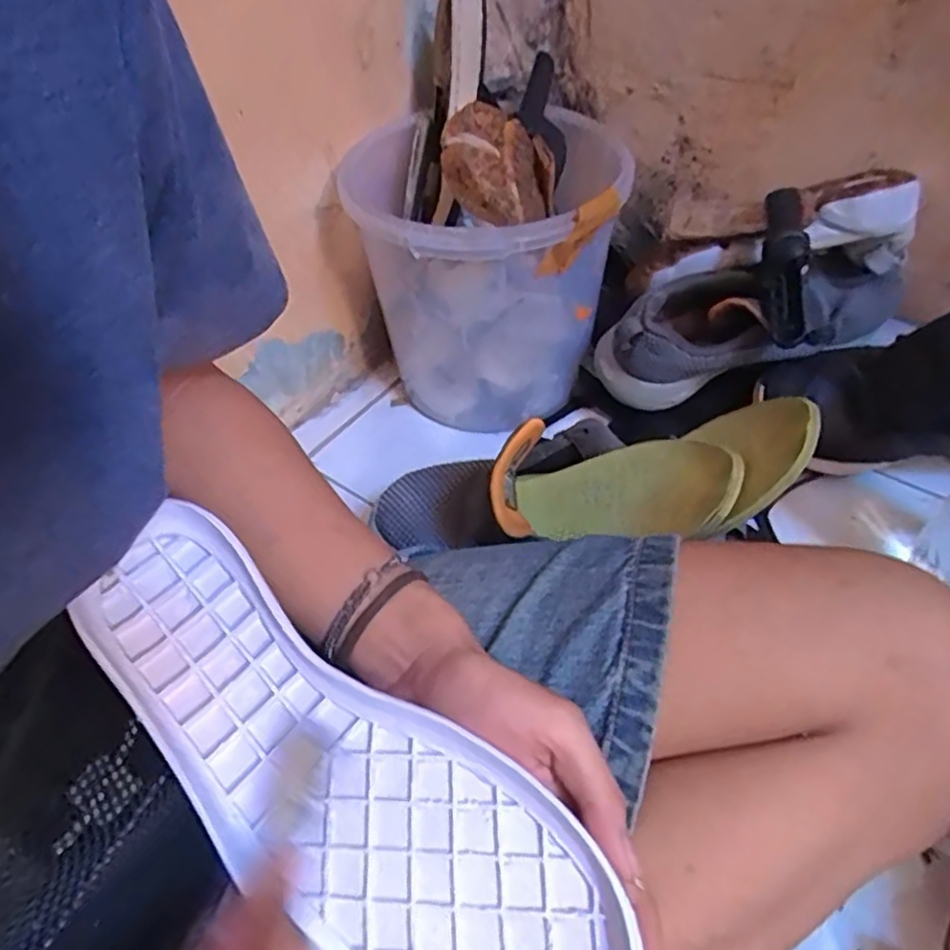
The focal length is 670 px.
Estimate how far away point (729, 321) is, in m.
0.53
